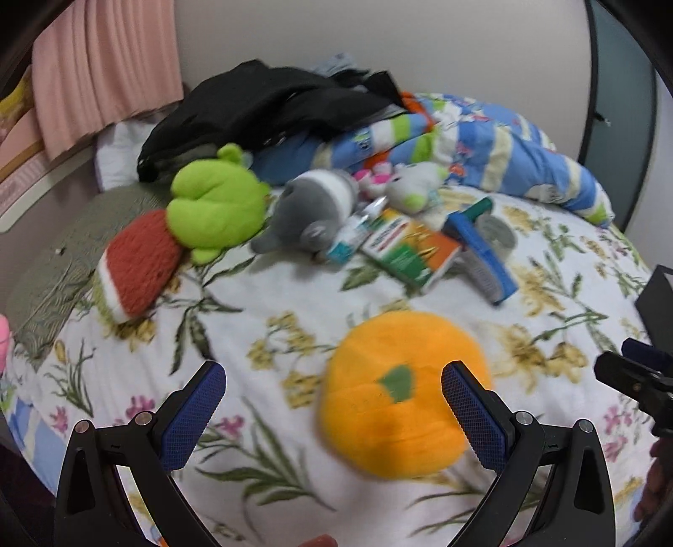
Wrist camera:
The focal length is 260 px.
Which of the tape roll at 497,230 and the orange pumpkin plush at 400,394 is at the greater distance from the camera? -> The tape roll.
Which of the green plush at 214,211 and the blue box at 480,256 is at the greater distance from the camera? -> The green plush.
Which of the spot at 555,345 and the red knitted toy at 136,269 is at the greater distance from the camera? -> The red knitted toy at 136,269.
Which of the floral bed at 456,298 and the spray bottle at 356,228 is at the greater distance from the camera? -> The spray bottle.
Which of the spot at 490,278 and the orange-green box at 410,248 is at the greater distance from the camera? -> The orange-green box at 410,248.
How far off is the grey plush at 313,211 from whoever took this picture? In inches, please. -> About 13.1 in.
